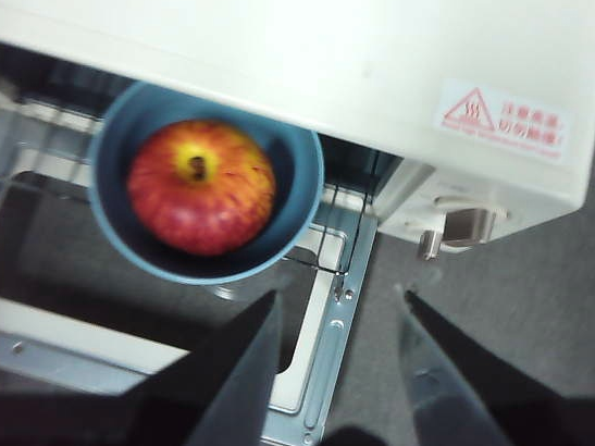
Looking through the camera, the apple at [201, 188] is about 24.3 centimeters away.
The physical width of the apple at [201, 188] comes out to 7.3 centimeters.
